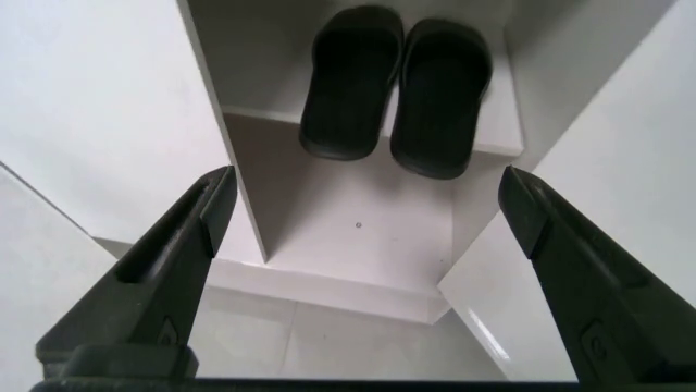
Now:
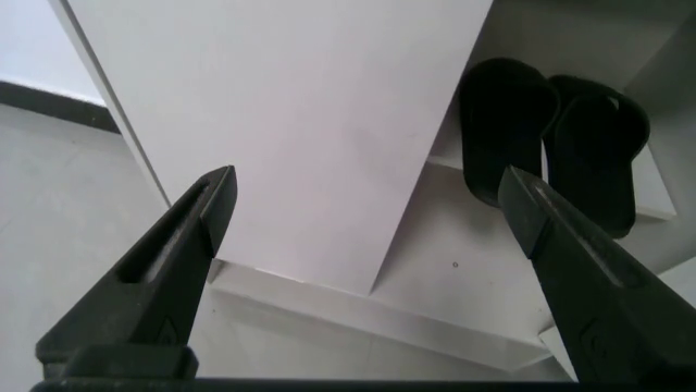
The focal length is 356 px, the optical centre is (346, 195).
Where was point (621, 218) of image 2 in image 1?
[460, 158]
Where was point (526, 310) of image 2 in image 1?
[427, 263]
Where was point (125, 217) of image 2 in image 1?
[47, 211]
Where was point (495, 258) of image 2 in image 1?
[400, 215]
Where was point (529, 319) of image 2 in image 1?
[430, 271]
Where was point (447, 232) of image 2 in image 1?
[353, 193]
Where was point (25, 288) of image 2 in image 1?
out of view
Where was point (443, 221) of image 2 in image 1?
[349, 183]
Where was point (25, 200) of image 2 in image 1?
out of view
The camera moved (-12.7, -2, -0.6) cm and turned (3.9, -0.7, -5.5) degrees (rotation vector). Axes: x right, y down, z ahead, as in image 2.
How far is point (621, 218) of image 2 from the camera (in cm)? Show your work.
In image 1: (460, 158)
Lens distortion: small
With the camera's turn undone = (460, 158) rotated by (-3.9, 0.7, 5.5) degrees = (466, 194)
Disparity in x = 466 - 621 = -155 px
Pixels from centre = 466 - 346 = 120 px
Depth = (focal length × move right - pixels from centre × move ahead) / disparity = (356 × (-12.7) - 120 × (-0.6)) / (-155) = (-4521.2 - (-72)) / (-155) = -4449.2 / (-155) = 28.7 cm
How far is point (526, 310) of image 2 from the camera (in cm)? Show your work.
In image 1: (427, 263)
Lens distortion: small
With the camera's turn undone = (427, 263) rotated by (-3.9, 0.7, 5.5) degrees = (425, 297)
Disparity in x = 425 - 526 = -101 px
Pixels from centre = 425 - 346 = 79 px
Depth = (focal length × move right - pixels from centre × move ahead) / disparity = (356 × (-12.7) - 79 × (-0.6)) / (-101) = (-4521.2 - (-47.4)) / (-101) = -4473.8 / (-101) = 44.3 cm
